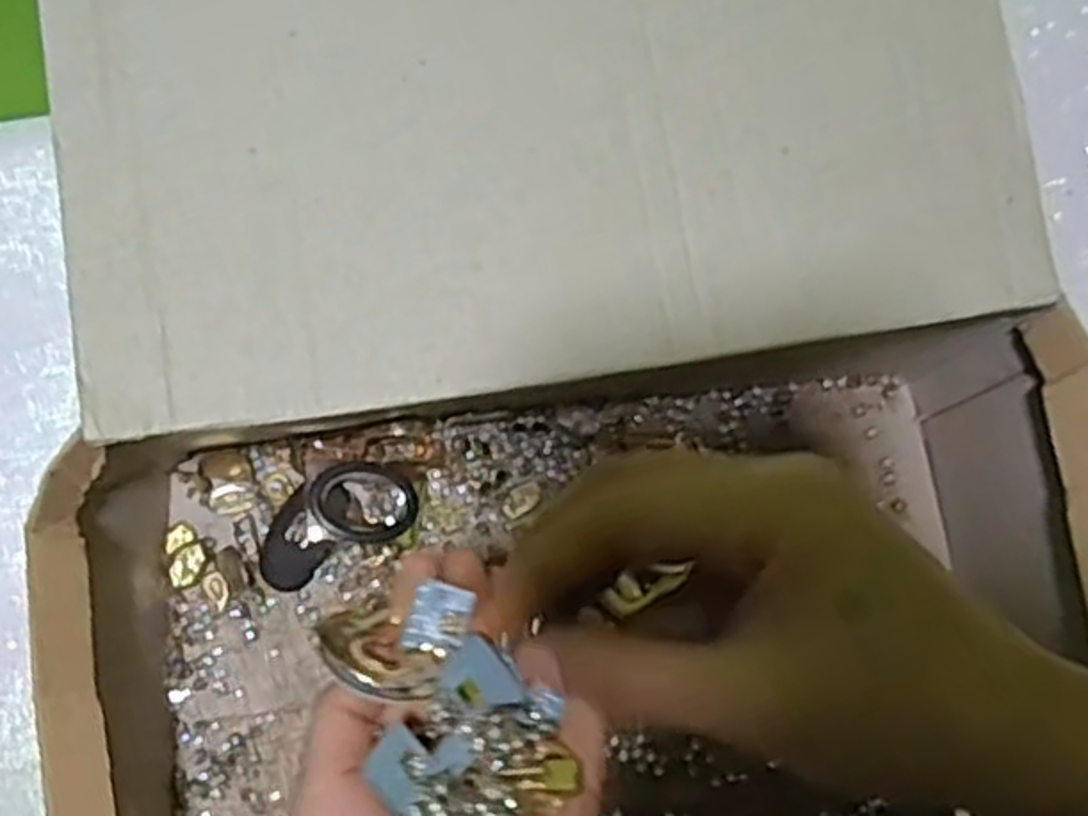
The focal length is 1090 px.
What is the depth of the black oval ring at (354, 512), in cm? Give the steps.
Endpoints: (306, 503), (420, 503)
Actual span: about 4.6 cm
Apparent span = 420 - 306 = 114 px
Distance = focal length * actual span / apparent span = 1090 * 4.6 / 114 = 44.0 cm
